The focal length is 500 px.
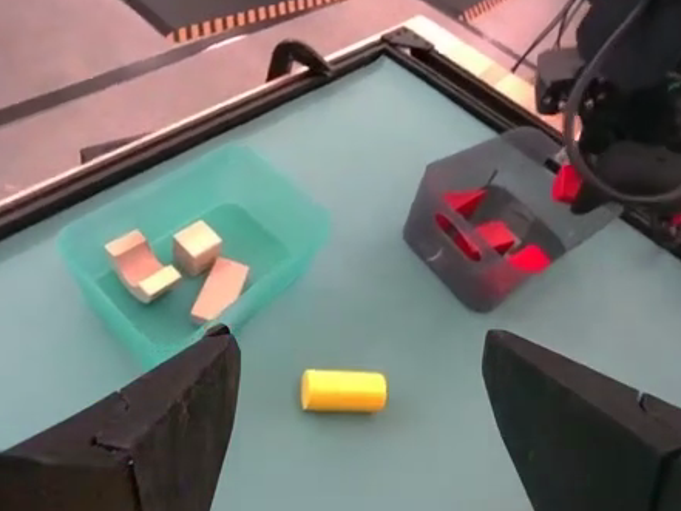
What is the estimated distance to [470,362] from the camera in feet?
1.471

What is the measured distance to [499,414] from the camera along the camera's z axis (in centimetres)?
10.0

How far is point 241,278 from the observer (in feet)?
1.373

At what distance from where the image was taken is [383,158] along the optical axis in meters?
0.588

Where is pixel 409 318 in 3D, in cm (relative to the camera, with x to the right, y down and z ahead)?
(6.3, 5.8, 45.9)

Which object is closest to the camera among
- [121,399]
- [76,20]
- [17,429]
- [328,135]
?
[121,399]

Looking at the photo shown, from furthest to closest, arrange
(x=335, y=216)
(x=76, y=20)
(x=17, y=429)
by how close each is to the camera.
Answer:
(x=76, y=20)
(x=335, y=216)
(x=17, y=429)

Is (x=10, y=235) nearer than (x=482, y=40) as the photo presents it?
Yes

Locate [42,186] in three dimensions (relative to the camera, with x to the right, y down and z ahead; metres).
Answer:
(-0.261, -0.061, 0.425)

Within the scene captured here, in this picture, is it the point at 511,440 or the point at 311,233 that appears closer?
the point at 511,440

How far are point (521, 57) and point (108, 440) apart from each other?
304.1 centimetres

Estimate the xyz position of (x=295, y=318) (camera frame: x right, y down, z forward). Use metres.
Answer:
(-0.039, 0.054, 0.427)

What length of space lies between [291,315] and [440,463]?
0.549 ft

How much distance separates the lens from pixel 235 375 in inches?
3.96

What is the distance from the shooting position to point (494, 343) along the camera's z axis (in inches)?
4.05

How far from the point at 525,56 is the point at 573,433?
9.979 feet

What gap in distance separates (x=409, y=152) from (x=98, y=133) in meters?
1.421

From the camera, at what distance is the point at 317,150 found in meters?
0.565

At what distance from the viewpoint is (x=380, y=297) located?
465 mm

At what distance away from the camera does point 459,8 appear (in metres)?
2.874

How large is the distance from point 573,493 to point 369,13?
9.360 feet

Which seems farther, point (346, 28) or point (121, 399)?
point (346, 28)

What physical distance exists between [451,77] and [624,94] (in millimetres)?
409
